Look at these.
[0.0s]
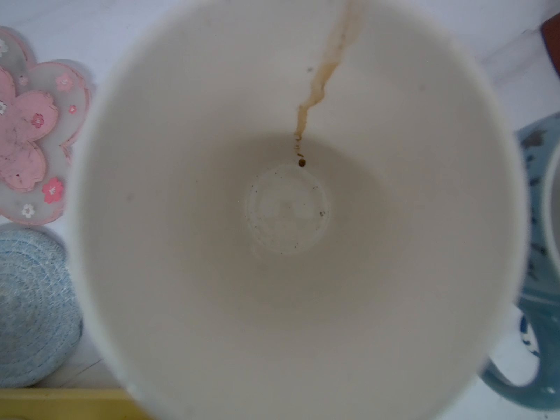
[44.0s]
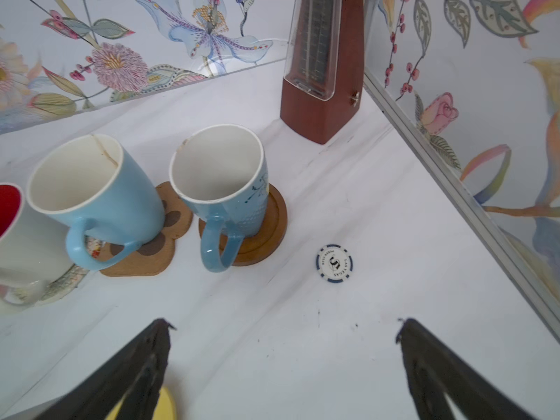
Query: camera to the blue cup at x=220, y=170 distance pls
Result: 0.250 m
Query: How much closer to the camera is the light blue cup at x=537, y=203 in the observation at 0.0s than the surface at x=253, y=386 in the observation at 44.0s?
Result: 0.145 m
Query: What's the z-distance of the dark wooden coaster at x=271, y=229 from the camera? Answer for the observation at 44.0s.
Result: 0.279 m
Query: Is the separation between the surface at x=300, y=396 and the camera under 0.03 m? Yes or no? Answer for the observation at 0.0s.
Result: no
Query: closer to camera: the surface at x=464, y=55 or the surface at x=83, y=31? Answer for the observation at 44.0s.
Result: the surface at x=464, y=55
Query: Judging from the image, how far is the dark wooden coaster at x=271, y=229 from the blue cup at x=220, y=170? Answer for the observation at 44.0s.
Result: 0.086 m
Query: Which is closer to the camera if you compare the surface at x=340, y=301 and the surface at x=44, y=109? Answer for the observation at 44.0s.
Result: the surface at x=340, y=301
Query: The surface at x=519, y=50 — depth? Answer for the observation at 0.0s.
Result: 0.192 m
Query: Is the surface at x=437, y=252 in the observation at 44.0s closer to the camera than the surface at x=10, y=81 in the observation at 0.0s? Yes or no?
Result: no
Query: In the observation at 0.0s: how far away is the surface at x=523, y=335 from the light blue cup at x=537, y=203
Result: 0.180 m
